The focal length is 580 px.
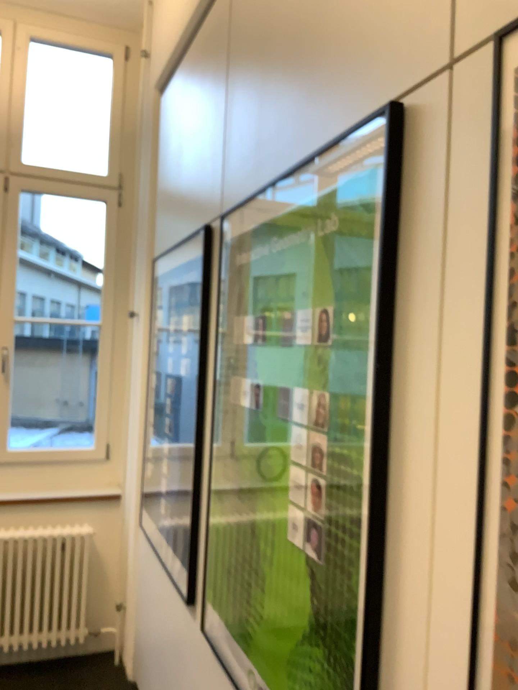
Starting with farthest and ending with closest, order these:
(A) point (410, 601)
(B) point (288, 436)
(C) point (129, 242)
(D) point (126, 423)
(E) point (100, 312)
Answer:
(E) point (100, 312), (C) point (129, 242), (D) point (126, 423), (B) point (288, 436), (A) point (410, 601)

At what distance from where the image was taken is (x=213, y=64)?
2.09 meters

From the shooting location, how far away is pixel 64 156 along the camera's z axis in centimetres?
492

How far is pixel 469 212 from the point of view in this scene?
829 millimetres

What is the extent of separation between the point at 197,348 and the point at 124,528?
155cm

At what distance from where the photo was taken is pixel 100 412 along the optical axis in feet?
11.5

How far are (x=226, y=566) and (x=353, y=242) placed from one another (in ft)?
3.30

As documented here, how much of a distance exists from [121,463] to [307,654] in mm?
2370

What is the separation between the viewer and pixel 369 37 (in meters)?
1.09

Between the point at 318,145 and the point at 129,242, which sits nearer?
the point at 318,145

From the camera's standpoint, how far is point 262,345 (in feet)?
4.75

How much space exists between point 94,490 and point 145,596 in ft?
2.61

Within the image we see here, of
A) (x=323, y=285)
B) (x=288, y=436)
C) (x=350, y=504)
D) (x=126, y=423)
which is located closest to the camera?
(x=350, y=504)

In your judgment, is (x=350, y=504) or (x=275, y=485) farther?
(x=275, y=485)

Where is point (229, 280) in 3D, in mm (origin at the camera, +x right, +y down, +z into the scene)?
(-84, -168, 1719)

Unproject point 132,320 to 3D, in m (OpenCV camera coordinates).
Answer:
(-0.63, -0.08, 2.91)

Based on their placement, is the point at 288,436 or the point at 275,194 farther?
the point at 275,194

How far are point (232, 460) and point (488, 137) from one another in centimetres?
111

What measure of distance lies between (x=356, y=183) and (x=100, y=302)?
9.04ft

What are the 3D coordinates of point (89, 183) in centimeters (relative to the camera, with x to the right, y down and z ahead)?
(-100, -92, 346)

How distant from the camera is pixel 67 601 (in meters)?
3.10

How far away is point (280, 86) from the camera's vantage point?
148 cm

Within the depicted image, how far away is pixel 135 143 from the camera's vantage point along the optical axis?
3.21 meters
